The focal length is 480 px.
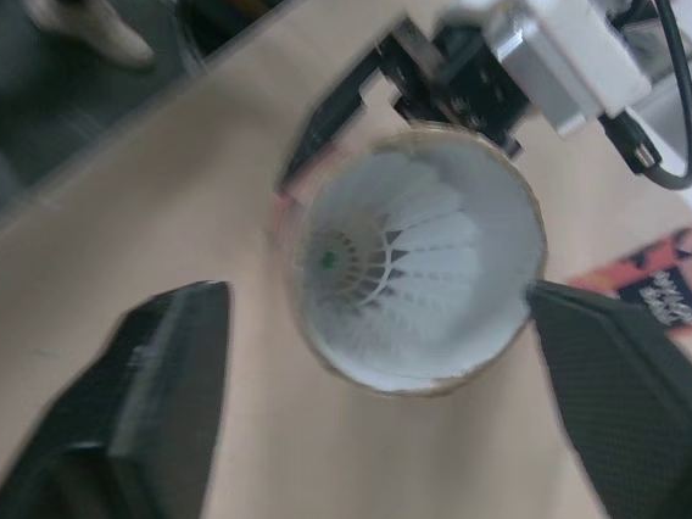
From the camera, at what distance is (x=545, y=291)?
0.10 meters

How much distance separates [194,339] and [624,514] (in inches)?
2.72

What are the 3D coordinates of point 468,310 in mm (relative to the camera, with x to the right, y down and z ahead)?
(37, 15, 146)

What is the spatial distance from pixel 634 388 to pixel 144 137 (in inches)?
9.11

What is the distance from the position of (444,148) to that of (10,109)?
1018mm

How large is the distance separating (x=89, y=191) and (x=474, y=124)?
0.554 feet

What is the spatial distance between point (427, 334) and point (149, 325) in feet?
0.31

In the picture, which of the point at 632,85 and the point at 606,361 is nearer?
the point at 606,361

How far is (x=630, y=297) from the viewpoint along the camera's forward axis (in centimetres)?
32.0

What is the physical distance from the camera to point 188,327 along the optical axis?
2.83 inches

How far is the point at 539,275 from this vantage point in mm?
136

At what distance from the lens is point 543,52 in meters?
0.14

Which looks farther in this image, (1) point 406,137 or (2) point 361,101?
(2) point 361,101

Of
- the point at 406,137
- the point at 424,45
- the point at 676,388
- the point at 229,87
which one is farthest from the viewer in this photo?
the point at 229,87

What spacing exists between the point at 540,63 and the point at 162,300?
128mm

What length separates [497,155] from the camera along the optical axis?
0.12 meters

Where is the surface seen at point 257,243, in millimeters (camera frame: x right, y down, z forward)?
(-45, -8, 241)

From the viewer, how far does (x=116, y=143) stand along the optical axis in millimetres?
224

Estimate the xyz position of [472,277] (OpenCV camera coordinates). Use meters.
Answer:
(0.039, 0.006, 0.149)

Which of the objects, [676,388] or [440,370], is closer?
[676,388]

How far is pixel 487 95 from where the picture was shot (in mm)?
189

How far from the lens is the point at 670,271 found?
30.2cm

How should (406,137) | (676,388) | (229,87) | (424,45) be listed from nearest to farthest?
(676,388) < (406,137) < (424,45) < (229,87)
